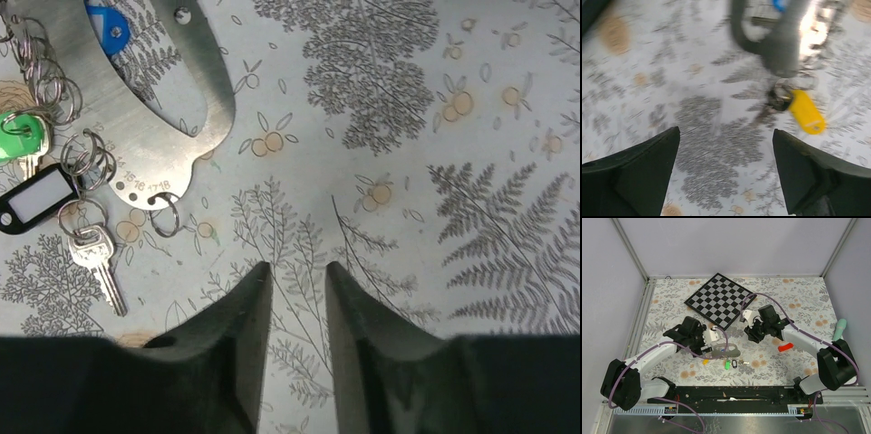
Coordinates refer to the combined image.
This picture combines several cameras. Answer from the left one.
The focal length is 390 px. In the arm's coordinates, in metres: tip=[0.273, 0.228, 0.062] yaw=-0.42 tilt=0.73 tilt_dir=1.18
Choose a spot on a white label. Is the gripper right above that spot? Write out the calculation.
White label: pixel (35, 201)
Where the gripper would land: (301, 239)
Offset right in the image ≈ -0.137 m
Offset up in the image ≈ 0.021 m
Image right, in the arm's axes = (cos(yaw), sin(yaw)) = (cos(-0.42), sin(-0.42)) = (0.913, -0.408)
Image up, in the arm's axes = (-sin(yaw), cos(yaw)) = (0.408, 0.913)
Move = offset right * image right + offset up * image up = -0.137 * (0.913, -0.408) + 0.021 * (0.408, 0.913) = (-0.117, 0.075) m
New position = tip + move = (0.273, 0.228) + (-0.117, 0.075) = (0.156, 0.303) m
Distance to move = sqrt((-0.117)^2 + 0.075^2) = 0.139 m
Lined up (within 0.02 m)? 0.139 >= 0.02, so no
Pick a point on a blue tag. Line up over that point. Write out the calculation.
Blue tag: pixel (107, 22)
Where the gripper would land: (301, 239)
Offset right in the image ≈ -0.095 m
Offset up in the image ≈ 0.110 m
Image right, in the arm's axes = (cos(yaw), sin(yaw)) = (cos(-0.42), sin(-0.42)) = (0.913, -0.408)
Image up, in the arm's axes = (-sin(yaw), cos(yaw)) = (0.408, 0.913)
Move = offset right * image right + offset up * image up = -0.095 * (0.913, -0.408) + 0.110 * (0.408, 0.913) = (-0.042, 0.139) m
New position = tip + move = (0.273, 0.228) + (-0.042, 0.139) = (0.231, 0.367) m
Distance to move = sqrt((-0.042)^2 + 0.139^2) = 0.145 m
Lined up before the move (within 0.02 m)? 0.145 >= 0.02, so no
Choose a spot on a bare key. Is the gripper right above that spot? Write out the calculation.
Bare key: pixel (97, 262)
Where the gripper would land: (301, 239)
Offset right in the image ≈ -0.111 m
Offset up in the image ≈ -0.012 m
Image right, in the arm's axes = (cos(yaw), sin(yaw)) = (cos(-0.42), sin(-0.42)) = (0.913, -0.408)
Image up, in the arm's axes = (-sin(yaw), cos(yaw)) = (0.408, 0.913)
Move = offset right * image right + offset up * image up = -0.111 * (0.913, -0.408) + (-0.012) * (0.408, 0.913) = (-0.106, 0.034) m
New position = tip + move = (0.273, 0.228) + (-0.106, 0.034) = (0.167, 0.262) m
Distance to move = sqrt((-0.106)^2 + 0.034^2) = 0.111 m
Lined up (within 0.02 m)? 0.111 >= 0.02, so no
